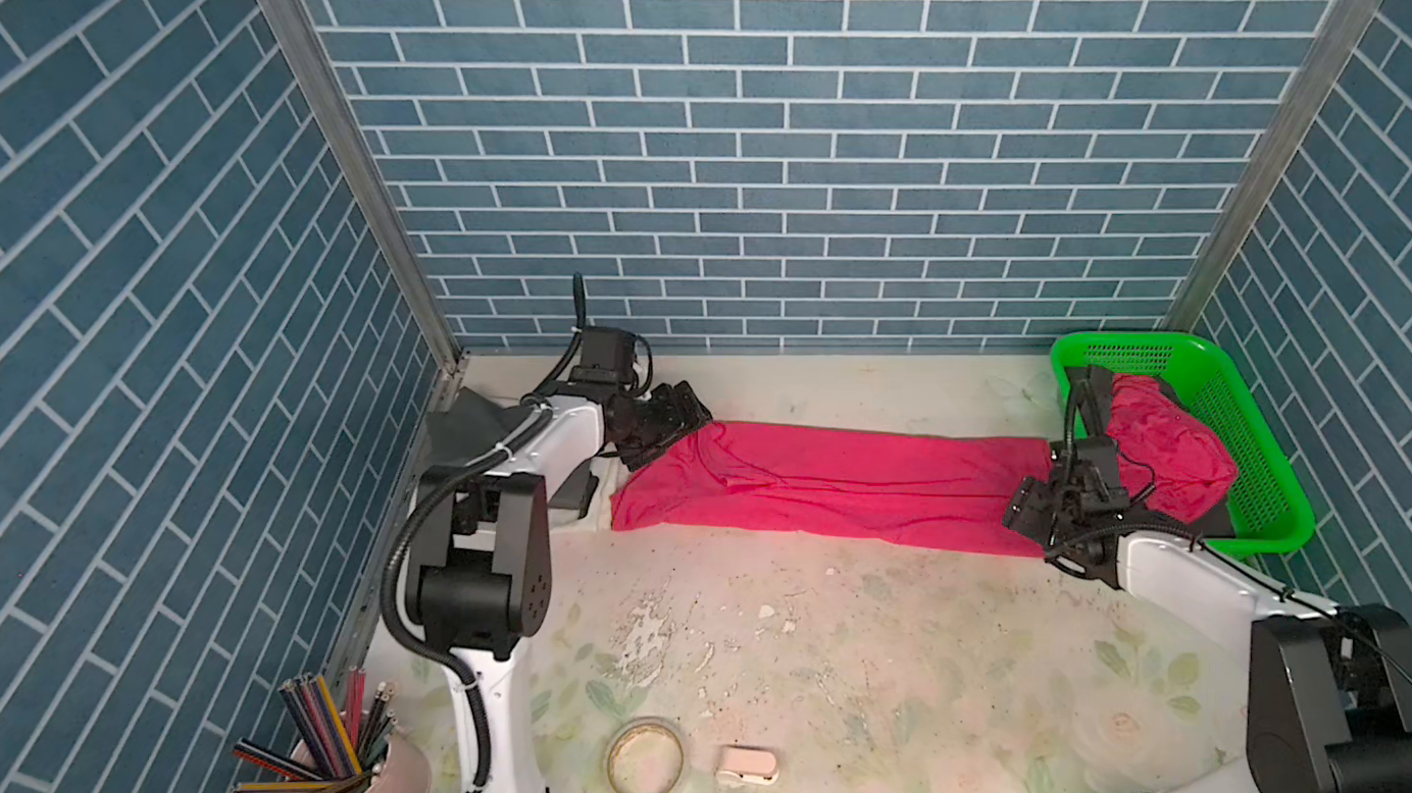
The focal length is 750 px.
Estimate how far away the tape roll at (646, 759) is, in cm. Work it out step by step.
Edge pixels: (618, 731), (674, 787)
Physical size ~ 8.5 cm
Apparent size = sqrt((674 - 618)**2 + (787 - 731)**2) = 79 px
Depth = focal length * physical size / apparent size = 750 * 8.5 / 79 = 80.7 cm
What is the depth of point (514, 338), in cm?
126.4
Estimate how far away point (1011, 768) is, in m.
0.83
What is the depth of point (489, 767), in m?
0.61
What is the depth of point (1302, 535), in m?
0.92
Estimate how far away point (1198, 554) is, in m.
0.60
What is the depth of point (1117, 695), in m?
0.88
